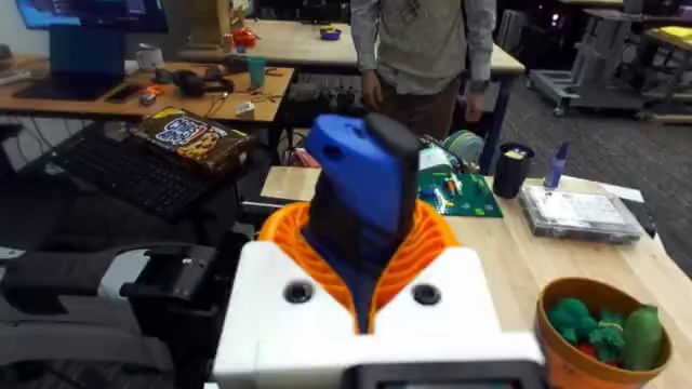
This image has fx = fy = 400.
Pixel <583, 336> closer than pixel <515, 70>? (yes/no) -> yes
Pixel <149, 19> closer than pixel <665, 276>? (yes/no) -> no
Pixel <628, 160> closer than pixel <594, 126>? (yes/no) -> yes
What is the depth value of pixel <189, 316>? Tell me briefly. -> Looks like 0.35 metres.
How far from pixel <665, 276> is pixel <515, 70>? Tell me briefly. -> Around 1.70 metres.
